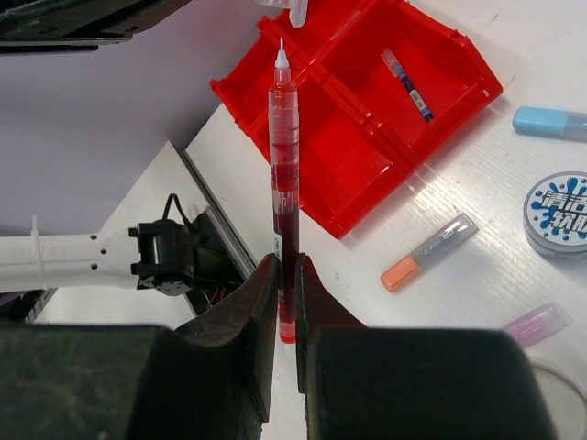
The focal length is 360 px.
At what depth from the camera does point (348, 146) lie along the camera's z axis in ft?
1.585

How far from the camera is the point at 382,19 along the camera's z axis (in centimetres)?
43.8

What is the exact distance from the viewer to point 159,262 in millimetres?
425

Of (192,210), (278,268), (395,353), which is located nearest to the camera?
(395,353)

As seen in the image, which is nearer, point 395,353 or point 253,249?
point 395,353

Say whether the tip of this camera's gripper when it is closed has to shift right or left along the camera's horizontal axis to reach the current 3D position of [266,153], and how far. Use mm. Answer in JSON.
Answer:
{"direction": "left", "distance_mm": 39}

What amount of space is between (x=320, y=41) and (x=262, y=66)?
10.4 cm

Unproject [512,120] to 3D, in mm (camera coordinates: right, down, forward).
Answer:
(226, -104, 383)

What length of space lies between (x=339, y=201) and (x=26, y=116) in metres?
0.489

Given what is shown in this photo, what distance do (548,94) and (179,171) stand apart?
1.833ft

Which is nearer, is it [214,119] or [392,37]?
[392,37]

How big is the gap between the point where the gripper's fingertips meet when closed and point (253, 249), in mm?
390

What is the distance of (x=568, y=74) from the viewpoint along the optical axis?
36.5 cm

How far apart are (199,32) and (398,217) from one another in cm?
44.9

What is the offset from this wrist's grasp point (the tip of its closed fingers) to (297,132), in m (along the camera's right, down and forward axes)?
(0.005, -0.047, -0.029)

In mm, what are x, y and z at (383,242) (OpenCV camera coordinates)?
(98, 30, 429)

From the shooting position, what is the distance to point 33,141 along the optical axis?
0.565m

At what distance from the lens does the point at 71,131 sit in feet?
1.925

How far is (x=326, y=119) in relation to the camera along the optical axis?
0.508 metres

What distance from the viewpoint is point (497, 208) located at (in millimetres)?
372

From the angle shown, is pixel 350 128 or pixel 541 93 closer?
pixel 541 93

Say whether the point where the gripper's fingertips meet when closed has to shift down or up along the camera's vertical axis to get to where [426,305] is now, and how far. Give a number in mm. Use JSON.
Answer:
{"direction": "down", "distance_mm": 76}

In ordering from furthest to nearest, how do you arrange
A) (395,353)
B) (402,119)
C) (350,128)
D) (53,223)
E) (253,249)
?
(53,223) → (253,249) → (350,128) → (402,119) → (395,353)

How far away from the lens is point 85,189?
669mm

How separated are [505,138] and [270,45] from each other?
1.240ft

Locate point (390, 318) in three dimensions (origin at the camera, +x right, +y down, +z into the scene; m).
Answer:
(0.100, 0.114, 0.405)

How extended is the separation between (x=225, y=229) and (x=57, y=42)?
0.456 m
